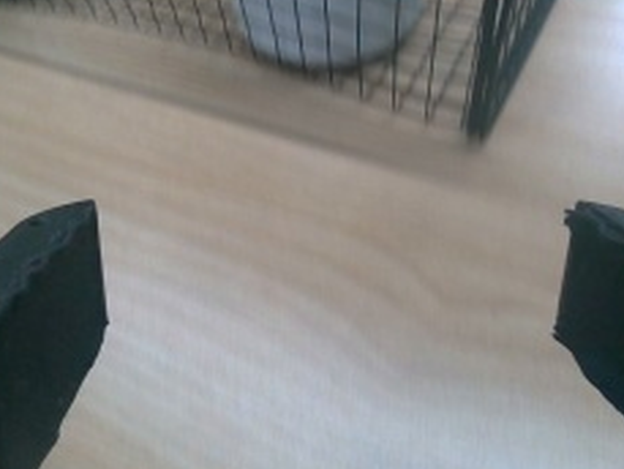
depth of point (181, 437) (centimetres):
15.9
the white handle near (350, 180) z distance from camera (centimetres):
White handle not visible.
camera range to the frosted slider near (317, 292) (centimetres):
Not visible.
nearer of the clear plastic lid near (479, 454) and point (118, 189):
Not found.
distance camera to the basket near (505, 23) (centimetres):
18.3
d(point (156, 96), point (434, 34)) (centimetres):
11.8
